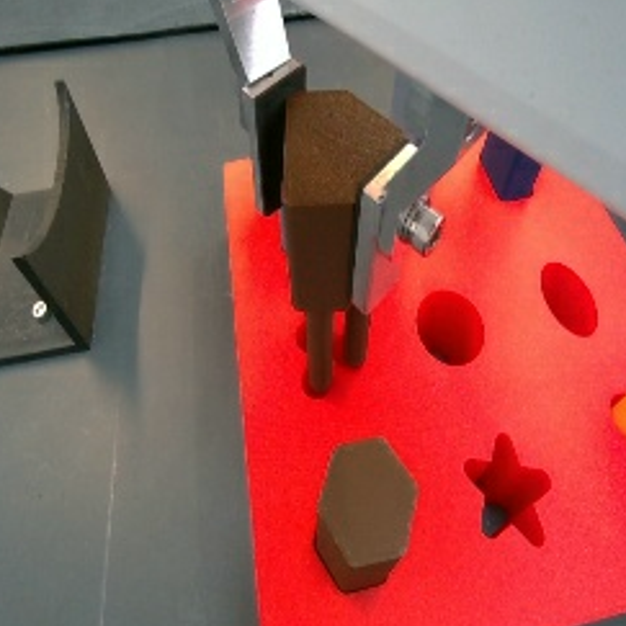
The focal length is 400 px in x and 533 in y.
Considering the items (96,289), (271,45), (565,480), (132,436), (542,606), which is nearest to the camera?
(271,45)

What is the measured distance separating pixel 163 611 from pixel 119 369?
0.382 feet

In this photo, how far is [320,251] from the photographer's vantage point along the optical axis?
126 millimetres

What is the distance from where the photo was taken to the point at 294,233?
12.1 centimetres

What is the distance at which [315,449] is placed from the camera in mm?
188

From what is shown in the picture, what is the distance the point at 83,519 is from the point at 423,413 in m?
0.192

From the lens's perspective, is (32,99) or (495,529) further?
(32,99)

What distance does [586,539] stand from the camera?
17.0 cm

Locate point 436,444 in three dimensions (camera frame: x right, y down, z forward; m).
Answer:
(0.058, 0.046, 0.188)

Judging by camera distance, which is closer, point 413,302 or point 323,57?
point 413,302

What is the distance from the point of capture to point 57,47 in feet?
1.378

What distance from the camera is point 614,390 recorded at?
0.199 meters

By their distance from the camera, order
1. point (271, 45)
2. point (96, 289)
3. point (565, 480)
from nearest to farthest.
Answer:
point (271, 45) → point (565, 480) → point (96, 289)

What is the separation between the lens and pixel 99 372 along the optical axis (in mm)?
260

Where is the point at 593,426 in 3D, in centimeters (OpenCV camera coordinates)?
(13.3, 4.0, 19.1)

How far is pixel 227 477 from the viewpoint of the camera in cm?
23.2

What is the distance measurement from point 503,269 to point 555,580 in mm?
121

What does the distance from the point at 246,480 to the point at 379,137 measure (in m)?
0.166

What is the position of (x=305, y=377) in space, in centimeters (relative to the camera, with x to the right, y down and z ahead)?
(-0.4, 2.5, 20.6)

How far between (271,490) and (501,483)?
0.379ft

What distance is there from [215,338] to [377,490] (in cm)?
16.7

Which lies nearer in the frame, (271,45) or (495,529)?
(271,45)

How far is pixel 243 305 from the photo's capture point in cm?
22.1
